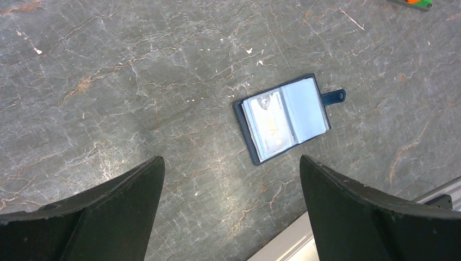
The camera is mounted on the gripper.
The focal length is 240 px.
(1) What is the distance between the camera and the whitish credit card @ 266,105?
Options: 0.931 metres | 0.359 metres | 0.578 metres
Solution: 0.359 metres
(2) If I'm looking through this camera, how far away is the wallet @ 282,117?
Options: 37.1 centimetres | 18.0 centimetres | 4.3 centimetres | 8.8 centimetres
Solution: 37.1 centimetres
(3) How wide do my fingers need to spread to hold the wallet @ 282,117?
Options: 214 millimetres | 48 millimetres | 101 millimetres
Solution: 101 millimetres
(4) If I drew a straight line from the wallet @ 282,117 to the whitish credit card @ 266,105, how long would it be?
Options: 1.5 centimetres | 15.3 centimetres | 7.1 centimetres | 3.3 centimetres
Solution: 3.3 centimetres
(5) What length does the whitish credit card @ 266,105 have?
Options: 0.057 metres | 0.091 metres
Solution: 0.091 metres
